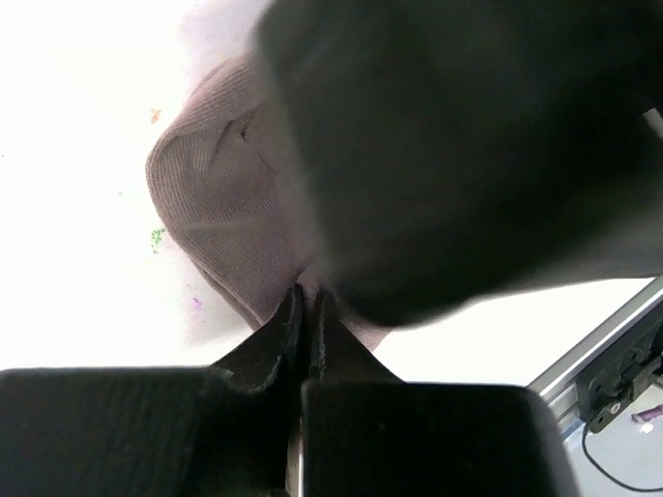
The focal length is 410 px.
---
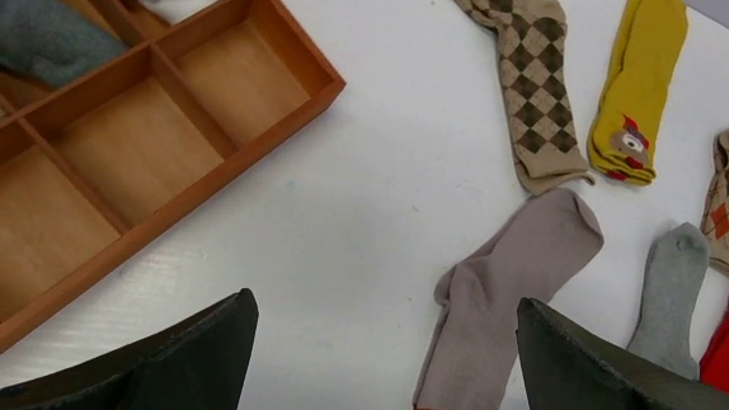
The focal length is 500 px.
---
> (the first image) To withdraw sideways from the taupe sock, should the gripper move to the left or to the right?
right
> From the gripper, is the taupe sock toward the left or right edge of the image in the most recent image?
right
